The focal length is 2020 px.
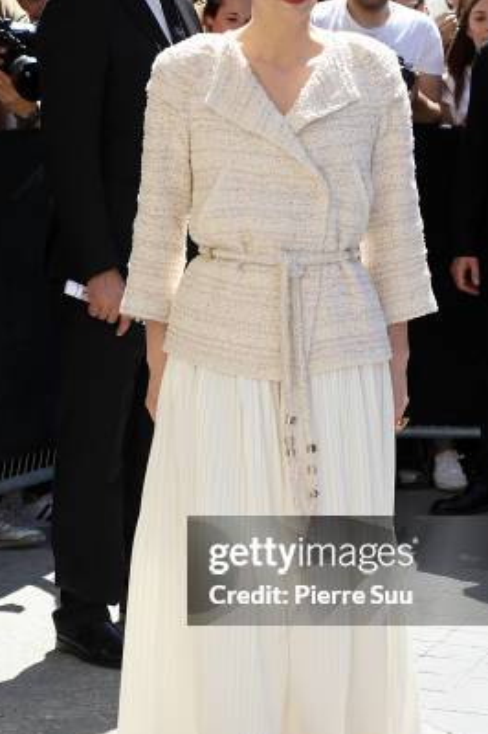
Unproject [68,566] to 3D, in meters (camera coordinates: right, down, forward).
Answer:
(-0.54, 0.61, 6.17)

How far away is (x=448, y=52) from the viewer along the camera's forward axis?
9.86 m

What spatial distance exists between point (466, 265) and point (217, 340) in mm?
4102

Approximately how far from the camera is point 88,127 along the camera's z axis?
580 centimetres

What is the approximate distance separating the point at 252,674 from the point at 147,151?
117 cm

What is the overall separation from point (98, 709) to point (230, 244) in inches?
72.6

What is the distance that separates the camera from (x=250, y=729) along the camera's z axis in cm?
433

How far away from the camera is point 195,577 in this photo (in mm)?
4424

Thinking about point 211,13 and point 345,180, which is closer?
point 345,180

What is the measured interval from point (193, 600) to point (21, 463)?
348 centimetres

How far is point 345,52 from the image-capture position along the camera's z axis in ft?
14.5

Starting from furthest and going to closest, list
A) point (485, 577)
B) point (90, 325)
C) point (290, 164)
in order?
point (485, 577)
point (90, 325)
point (290, 164)

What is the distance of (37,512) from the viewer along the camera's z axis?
26.4 ft

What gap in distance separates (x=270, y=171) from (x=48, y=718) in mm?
2002

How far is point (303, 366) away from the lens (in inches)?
170

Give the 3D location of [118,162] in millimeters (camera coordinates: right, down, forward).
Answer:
(-367, -597, 5894)

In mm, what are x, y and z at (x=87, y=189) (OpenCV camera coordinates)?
(-450, -508, 5801)

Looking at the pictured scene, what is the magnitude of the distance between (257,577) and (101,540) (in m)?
1.83

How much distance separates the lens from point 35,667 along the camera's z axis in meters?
6.13

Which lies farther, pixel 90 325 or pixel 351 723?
pixel 90 325

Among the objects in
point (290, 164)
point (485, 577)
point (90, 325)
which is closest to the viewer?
point (290, 164)

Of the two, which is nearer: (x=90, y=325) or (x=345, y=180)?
(x=345, y=180)

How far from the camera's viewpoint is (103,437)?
6.13m
